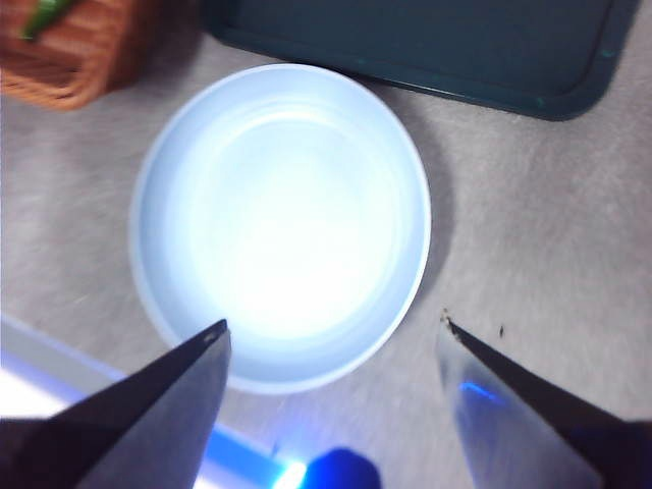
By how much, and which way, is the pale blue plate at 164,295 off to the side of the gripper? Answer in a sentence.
Centering the tool tip on the pale blue plate at 164,295 calls for a sideways translation of 0.119 m to the left.

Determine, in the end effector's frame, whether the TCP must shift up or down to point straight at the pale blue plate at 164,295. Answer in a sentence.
In the gripper's frame, the vertical direction toward the pale blue plate at 164,295 is down.

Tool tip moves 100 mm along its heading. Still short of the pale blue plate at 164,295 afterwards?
yes

